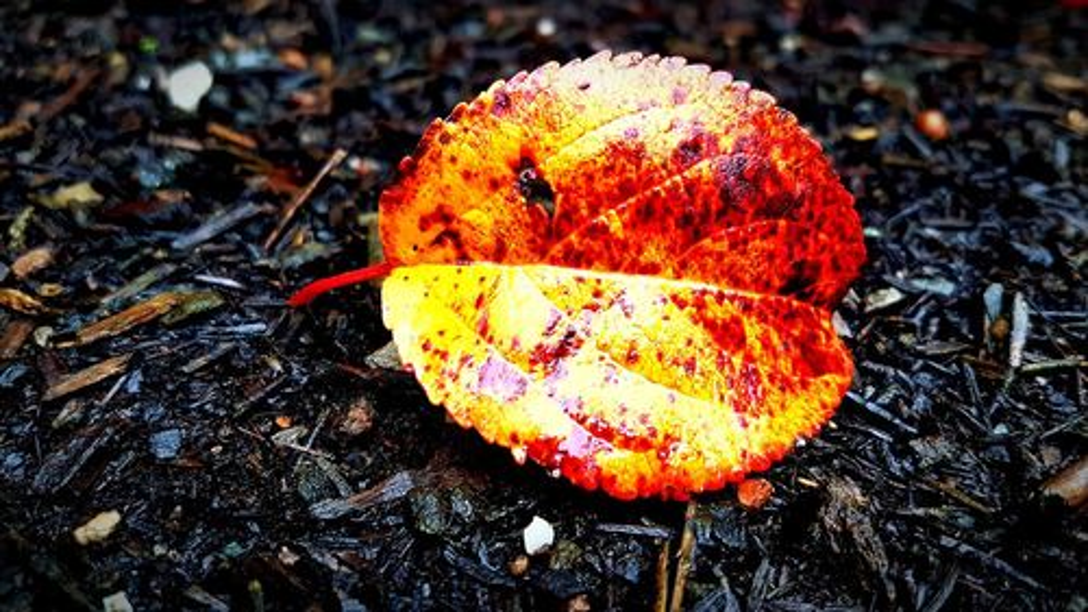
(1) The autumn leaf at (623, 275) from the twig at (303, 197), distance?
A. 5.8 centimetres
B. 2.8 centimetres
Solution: A.
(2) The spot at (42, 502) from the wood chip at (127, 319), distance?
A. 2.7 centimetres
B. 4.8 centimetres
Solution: A.
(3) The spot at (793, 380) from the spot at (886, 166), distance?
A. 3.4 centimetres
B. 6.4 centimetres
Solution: B.
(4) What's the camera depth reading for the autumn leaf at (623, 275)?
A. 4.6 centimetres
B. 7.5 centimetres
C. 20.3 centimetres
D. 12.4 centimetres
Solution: D.
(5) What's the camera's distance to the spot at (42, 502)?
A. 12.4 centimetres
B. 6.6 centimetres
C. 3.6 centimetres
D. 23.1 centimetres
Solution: A.
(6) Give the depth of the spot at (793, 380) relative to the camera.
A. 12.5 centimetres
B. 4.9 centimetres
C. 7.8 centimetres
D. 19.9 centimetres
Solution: A.
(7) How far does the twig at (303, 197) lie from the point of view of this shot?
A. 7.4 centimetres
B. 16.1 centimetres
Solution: B.
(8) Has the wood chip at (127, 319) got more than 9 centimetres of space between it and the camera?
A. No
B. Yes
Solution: B.
